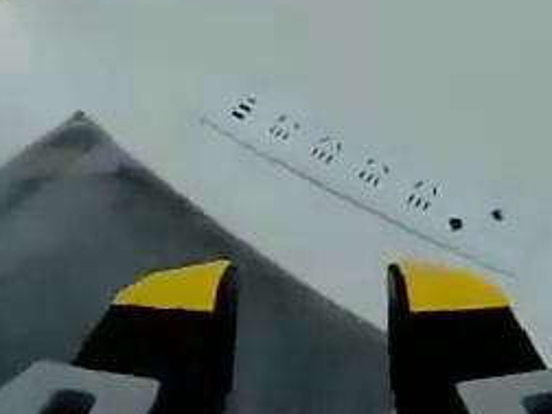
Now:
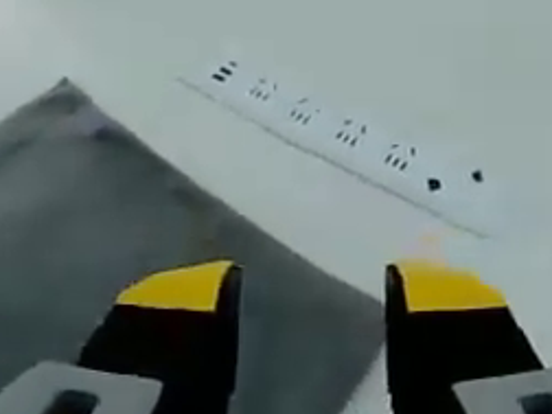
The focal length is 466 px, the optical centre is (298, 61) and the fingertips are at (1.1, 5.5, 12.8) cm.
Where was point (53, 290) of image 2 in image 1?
[74, 323]
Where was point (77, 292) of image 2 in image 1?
[90, 316]
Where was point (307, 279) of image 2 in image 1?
[334, 321]
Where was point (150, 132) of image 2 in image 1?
[170, 172]
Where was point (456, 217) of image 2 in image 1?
[479, 256]
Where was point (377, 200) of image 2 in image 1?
[401, 241]
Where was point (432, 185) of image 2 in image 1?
[454, 224]
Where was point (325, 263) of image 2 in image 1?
[349, 304]
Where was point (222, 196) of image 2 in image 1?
[246, 238]
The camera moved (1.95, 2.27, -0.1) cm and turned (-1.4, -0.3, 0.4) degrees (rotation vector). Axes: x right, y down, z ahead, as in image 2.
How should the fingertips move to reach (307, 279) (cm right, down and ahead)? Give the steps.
Match in image 1: (334, 321)
Lens distortion: too large to triangulate
Estimated depth ≈ 26.3 cm
Right of the camera ≈ 0.5 cm
Down from the camera ≈ 13.4 cm
From the fingertips = (right, down, depth) - fingertips = (0.5, 13.4, 26.3) - (1.1, 5.5, 12.8) = (-0.6, 7.9, 13.5) cm
If I closed now, would that point be between the fingertips? no
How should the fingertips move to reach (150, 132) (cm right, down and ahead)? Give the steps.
Match in image 1: (170, 172)
Lens distortion: small
Without the rotation = (170, 172) rotated by (1.4, 0.3, -0.4) degrees = (174, 161)
Disparity in y = 161 - 132 = 29 px
Pixels from centre = 161 - 61 = 100 px
Depth = (focal length × move down - pixels from centre × move ahead) / disparity = (466 × 2.27 - 100 × (-0.1)) / 29 = (1057.82 - (-10)) / 29 = 1067.82 / 29 = 36.8 cm
Right of the camera ≈ -12.3 cm
Down from the camera ≈ 5.9 cm
From the fingertips = (right, down, depth) - fingertips = (-12.3, 5.9, 36.8) - (1.1, 5.5, 12.8) = (-13.4, 0.4, 24.0) cm
If I closed now, would that point be between the fingertips? no
